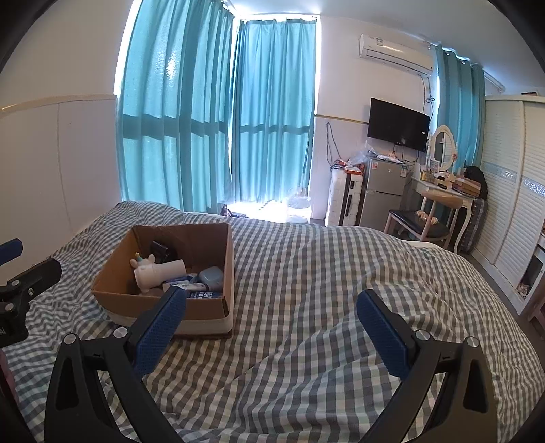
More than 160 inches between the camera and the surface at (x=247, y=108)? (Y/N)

N

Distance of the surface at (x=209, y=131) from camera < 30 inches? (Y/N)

N

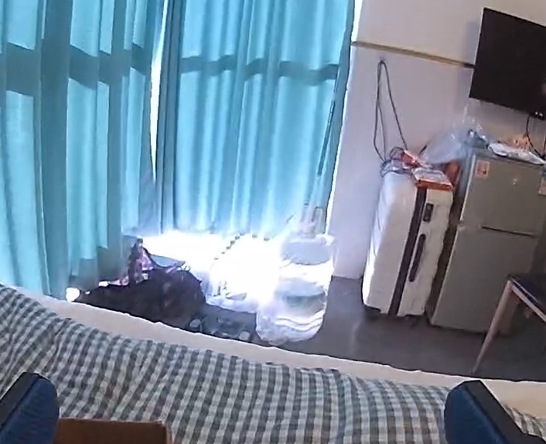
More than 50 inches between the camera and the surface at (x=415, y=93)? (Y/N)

Y

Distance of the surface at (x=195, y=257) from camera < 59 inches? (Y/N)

N

